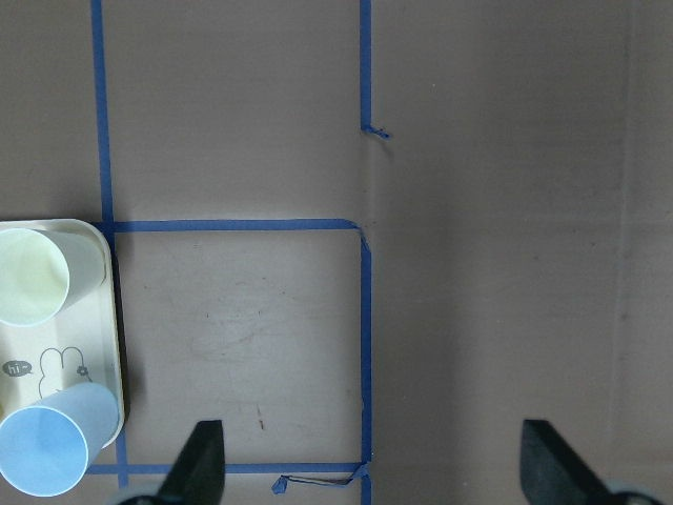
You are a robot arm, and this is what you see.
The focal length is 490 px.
blue cup pixel: 47,448
side shift to align with the pale green cup at 32,277: 30.4 centimeters to the left
